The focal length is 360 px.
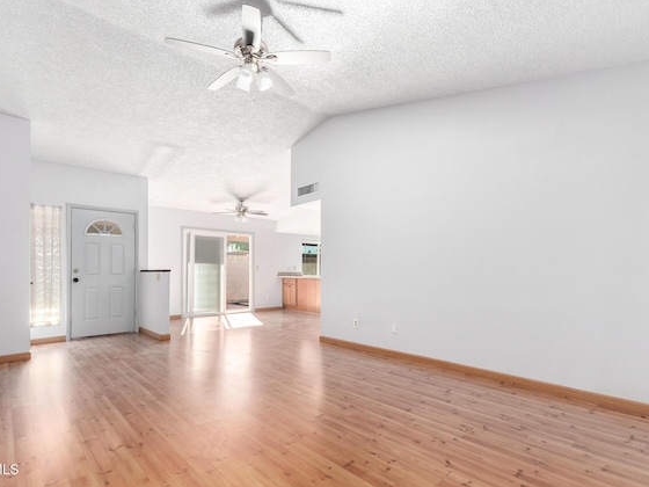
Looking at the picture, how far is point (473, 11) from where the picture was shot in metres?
2.86

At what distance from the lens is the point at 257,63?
2.94 meters

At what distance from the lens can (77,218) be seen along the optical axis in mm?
5918

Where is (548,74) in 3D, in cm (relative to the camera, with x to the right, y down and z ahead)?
(222, -168, 372)

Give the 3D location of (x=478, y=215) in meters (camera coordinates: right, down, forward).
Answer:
(1.74, -0.32, 4.21)

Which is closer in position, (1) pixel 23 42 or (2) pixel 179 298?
(1) pixel 23 42

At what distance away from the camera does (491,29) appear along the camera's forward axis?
3072 mm

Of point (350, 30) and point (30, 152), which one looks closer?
point (350, 30)

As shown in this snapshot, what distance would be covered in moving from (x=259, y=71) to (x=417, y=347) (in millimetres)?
3637

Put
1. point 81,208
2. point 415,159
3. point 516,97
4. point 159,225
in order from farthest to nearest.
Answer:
point 159,225 → point 81,208 → point 415,159 → point 516,97

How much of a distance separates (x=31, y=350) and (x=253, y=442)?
457cm

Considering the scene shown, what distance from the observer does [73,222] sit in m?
5.88

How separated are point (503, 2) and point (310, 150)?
11.9ft

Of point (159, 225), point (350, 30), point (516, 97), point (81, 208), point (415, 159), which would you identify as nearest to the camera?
point (350, 30)

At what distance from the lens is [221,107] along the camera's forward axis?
186 inches

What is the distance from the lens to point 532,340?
3.81 metres

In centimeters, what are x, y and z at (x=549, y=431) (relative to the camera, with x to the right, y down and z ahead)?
(170, 143, 283)

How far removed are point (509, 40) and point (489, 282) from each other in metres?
2.37

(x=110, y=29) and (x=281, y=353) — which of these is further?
(x=281, y=353)

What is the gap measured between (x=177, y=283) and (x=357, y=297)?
4864 mm

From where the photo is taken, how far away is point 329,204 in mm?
5734

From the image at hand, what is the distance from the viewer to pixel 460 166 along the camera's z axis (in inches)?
172

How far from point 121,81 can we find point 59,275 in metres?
3.59
